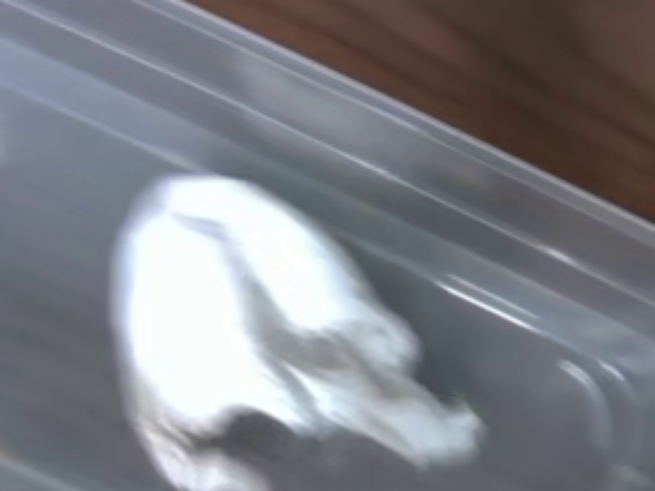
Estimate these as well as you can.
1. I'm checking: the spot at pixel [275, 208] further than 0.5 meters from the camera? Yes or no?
no
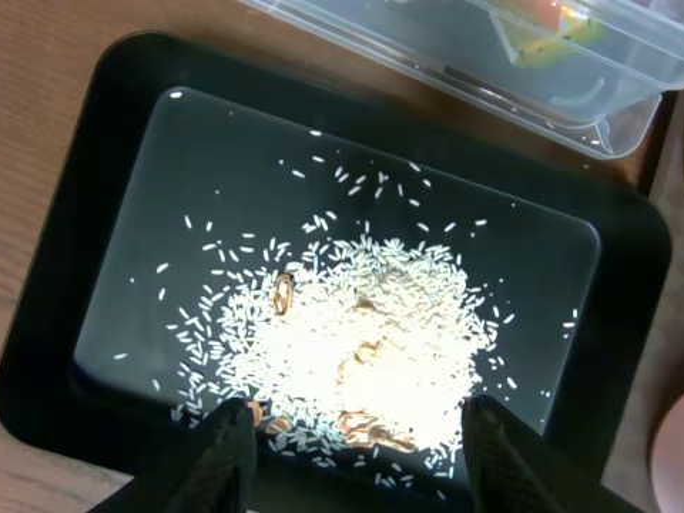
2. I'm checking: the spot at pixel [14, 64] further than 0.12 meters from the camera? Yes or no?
yes
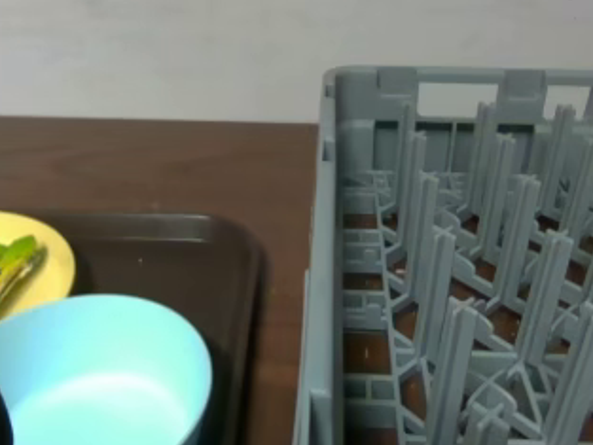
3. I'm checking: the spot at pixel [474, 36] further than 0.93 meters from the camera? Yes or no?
no
